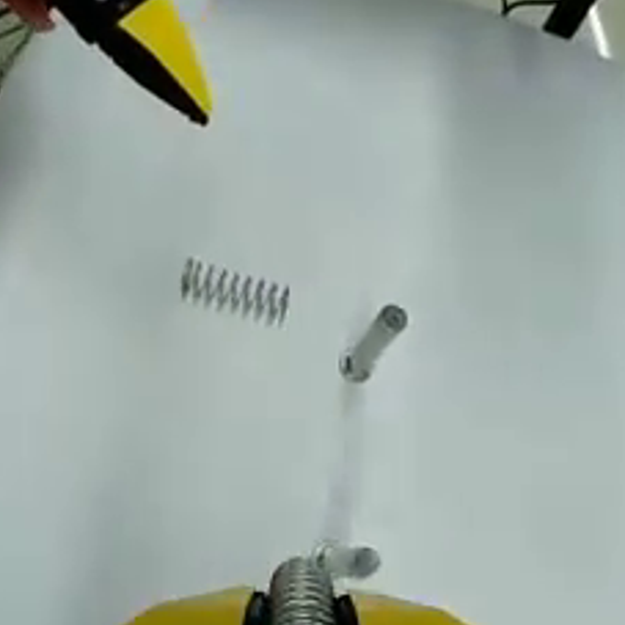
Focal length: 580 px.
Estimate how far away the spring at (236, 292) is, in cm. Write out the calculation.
Real size: about 5.2 cm
Endpoints: (183, 278), (287, 307)
Apparent size = sqrt((287 - 183)^2 + (307 - 278)^2) = 108 px
Depth = focal length * real size / apparent size = 580 * 5.2 / 108 = 27.9 cm
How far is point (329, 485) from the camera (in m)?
0.255
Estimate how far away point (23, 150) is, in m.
0.294
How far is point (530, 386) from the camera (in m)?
0.287
